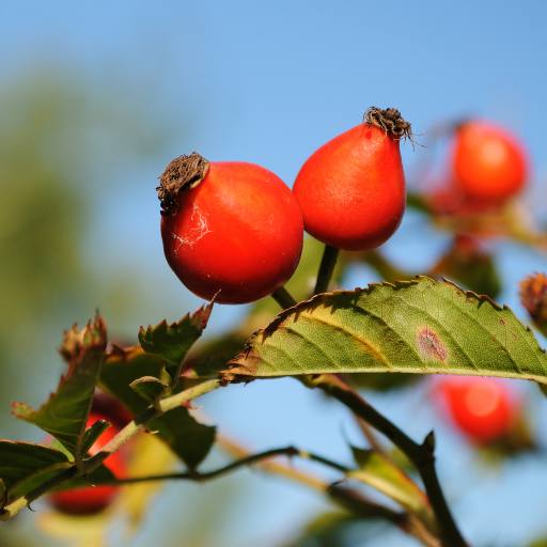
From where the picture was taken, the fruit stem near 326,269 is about 172 millimeters away.
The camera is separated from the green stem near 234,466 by 187 millimeters.
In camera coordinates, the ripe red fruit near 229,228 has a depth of 156 millimeters.
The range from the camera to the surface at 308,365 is 158 millimeters.
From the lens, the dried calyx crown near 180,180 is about 155 millimeters away.
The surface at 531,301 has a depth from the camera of 172 millimeters.
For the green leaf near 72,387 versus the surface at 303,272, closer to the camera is the green leaf near 72,387.
